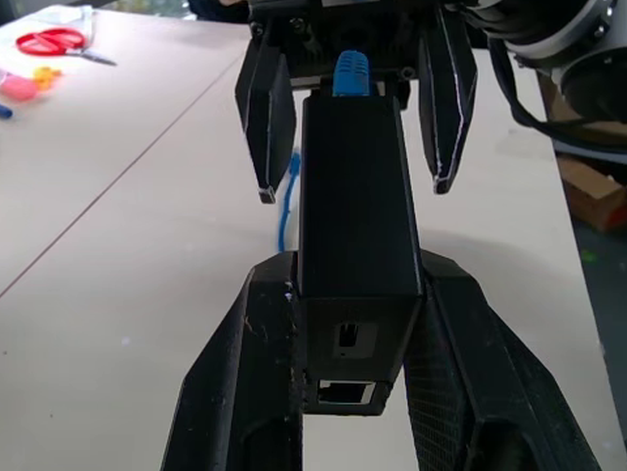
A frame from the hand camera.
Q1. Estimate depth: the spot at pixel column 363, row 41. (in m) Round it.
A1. 0.16 m

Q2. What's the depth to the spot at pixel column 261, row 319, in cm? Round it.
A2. 7 cm

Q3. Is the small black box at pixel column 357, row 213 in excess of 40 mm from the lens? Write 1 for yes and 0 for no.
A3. 1

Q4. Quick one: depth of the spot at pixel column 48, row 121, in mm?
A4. 508 mm

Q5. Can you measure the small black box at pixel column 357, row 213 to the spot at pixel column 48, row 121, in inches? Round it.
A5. 20 in

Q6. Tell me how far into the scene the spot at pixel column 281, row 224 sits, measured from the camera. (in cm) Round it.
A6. 39 cm

